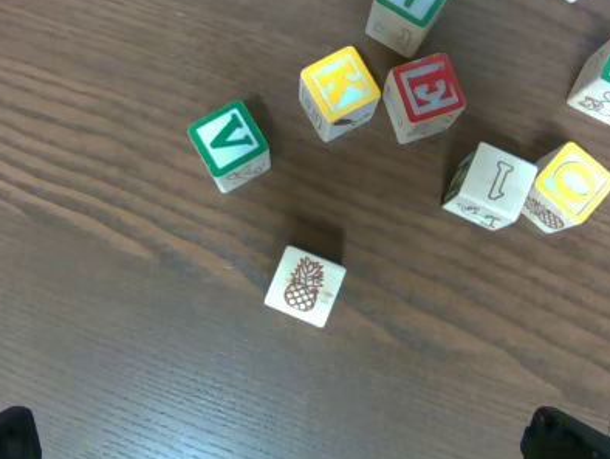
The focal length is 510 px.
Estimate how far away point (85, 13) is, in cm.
28.2
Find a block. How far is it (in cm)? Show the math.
Pixel: (339, 89)
Edges: (322, 61), (356, 125)
Apparent size = √((356 − 322)² + (125 − 61)²) = 72 px
Real size ≈ 3.6 cm
Depth = focal length × real size / apparent size = 510 × 3.6 / 72 = 25.5 cm
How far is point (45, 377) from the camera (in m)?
0.26
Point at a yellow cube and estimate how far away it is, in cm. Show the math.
Pixel: (573, 186)
Edges: (542, 172), (590, 213)
Apparent size = √((590 − 542)² + (213 − 172)²) = 63 px
Real size ≈ 2.9 cm
Depth = focal length × real size / apparent size = 510 × 2.9 / 63 = 23.5 cm
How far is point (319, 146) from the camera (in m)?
0.27
